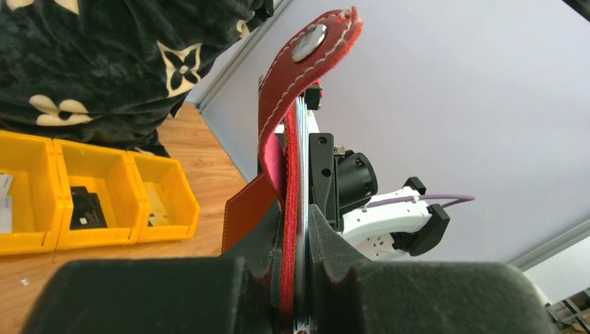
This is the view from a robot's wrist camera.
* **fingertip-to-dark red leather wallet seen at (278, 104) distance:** 7 cm
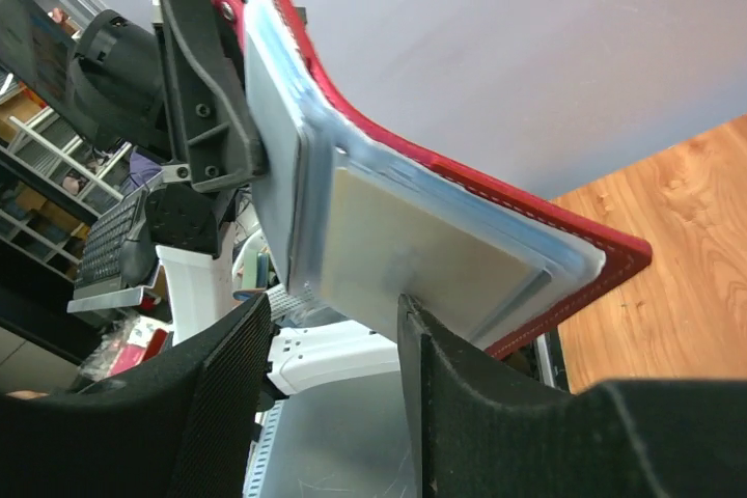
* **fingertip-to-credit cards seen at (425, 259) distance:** 4 cm
